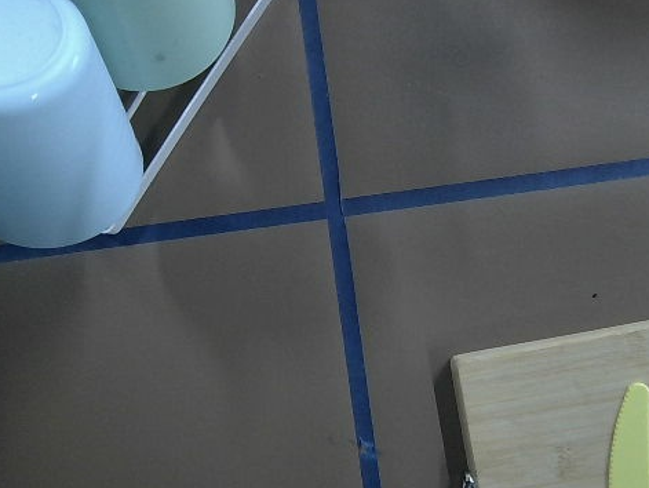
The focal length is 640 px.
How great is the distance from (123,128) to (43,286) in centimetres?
14.6

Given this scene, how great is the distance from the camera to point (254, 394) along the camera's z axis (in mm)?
355

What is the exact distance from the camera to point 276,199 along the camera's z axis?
36.0 centimetres

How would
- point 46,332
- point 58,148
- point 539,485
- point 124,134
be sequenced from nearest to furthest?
1. point 58,148
2. point 124,134
3. point 539,485
4. point 46,332

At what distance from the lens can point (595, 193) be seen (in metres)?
0.355

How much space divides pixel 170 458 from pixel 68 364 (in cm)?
7.7

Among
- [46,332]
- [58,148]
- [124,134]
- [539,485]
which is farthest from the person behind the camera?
[46,332]

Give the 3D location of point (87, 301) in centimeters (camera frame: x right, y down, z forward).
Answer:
(-13.2, 3.2, 36.0)

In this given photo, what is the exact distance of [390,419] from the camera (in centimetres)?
35.2

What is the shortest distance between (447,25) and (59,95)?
0.752ft

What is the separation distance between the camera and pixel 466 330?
0.354 meters

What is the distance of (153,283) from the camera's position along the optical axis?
35.9 centimetres

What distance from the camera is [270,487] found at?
352 millimetres

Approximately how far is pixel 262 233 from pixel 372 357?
9.2cm

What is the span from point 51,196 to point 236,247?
5.17 inches

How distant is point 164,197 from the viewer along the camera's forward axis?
36.2cm

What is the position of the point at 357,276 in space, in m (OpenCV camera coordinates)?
(0.018, 0.018, 0.357)

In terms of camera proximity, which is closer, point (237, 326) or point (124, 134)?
point (124, 134)

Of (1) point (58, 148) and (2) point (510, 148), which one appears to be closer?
(1) point (58, 148)

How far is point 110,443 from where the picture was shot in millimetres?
355

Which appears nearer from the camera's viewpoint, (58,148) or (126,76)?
(58,148)

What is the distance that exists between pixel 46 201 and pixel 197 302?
130 mm

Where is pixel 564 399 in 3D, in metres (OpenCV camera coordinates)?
(0.129, 0.083, 0.339)
